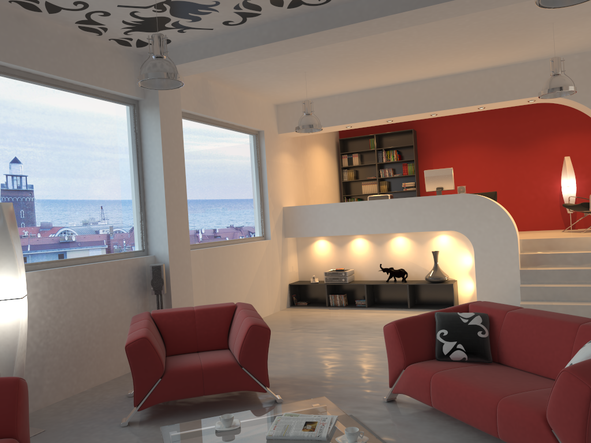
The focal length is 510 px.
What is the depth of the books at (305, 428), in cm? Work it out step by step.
Endpoints: (270, 426), (332, 428)
Actual span: about 36.2 cm
Span in pixels = sqrt((332 - 270)^2 + (428 - 426)^2) = 62 px
Distance from the camera = focal length * actual span / span in pixels = 510 * 36.2 / 62 = 297.8 cm
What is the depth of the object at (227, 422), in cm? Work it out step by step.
Endpoints: (215, 423), (240, 423)
Actual span: about 14.9 cm
Span in pixels = 240 - 215 = 25 px
Distance from the camera = focal length * actual span / span in pixels = 510 * 14.9 / 25 = 304.0 cm
